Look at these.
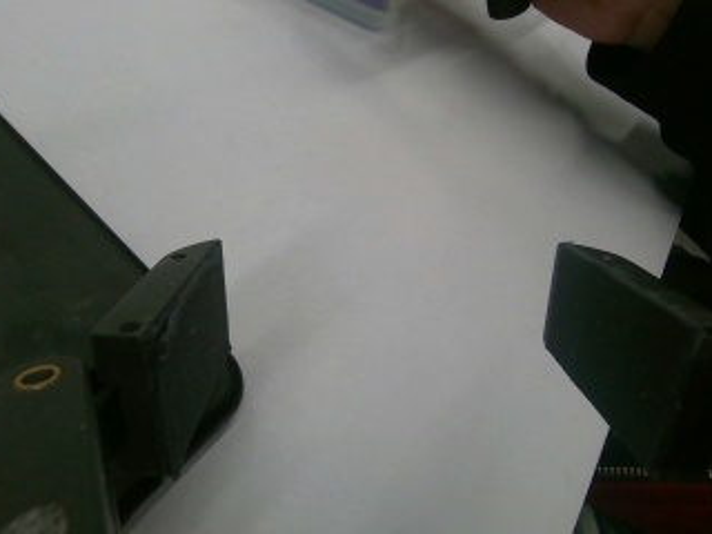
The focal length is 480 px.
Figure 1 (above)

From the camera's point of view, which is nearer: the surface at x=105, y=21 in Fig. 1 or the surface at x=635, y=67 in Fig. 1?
The surface at x=105, y=21 in Fig. 1 sits closer.
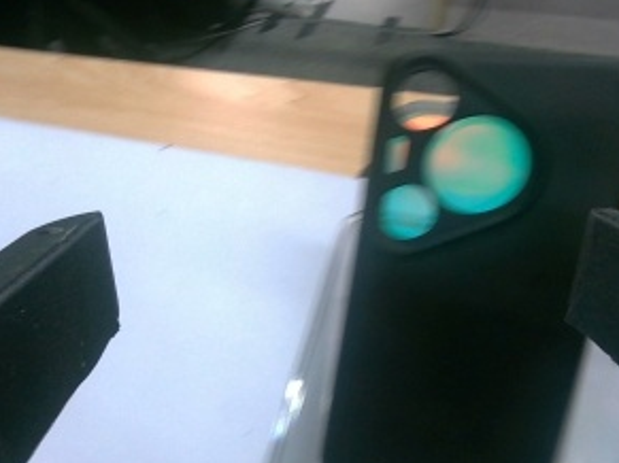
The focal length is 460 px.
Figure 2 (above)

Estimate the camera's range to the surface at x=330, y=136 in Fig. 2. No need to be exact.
13 inches, roughly.
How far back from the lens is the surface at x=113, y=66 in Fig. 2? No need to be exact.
I'd estimate 17 inches.
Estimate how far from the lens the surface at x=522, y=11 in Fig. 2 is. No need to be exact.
Estimated at 54 inches.
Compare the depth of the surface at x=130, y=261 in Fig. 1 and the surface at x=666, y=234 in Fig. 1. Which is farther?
The surface at x=666, y=234 in Fig. 1, I'd say.
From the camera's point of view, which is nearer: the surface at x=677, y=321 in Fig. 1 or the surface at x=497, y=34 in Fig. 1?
The surface at x=677, y=321 in Fig. 1 sits closer.
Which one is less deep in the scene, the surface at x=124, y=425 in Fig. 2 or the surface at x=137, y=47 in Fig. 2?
The surface at x=124, y=425 in Fig. 2 is in front.
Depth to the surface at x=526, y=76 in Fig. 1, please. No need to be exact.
12 inches from the camera.
